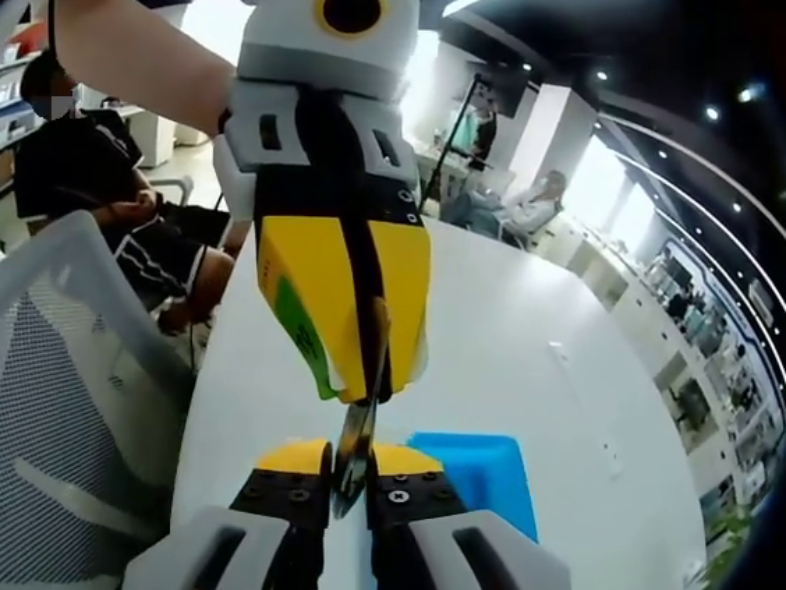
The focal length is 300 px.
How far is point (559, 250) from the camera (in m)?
2.547
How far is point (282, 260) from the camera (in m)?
0.066
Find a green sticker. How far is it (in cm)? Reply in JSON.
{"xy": [290, 313], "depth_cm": 7.1}
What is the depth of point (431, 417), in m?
0.295
